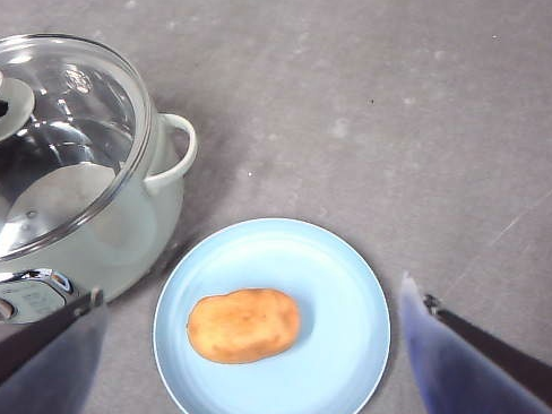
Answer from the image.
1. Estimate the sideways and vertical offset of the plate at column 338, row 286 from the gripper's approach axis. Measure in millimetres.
Shift 75mm to the right and 165mm down.
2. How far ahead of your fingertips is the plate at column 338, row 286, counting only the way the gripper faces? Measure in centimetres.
Around 28.8cm forward.
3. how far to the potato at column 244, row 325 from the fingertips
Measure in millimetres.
Close to 275mm.
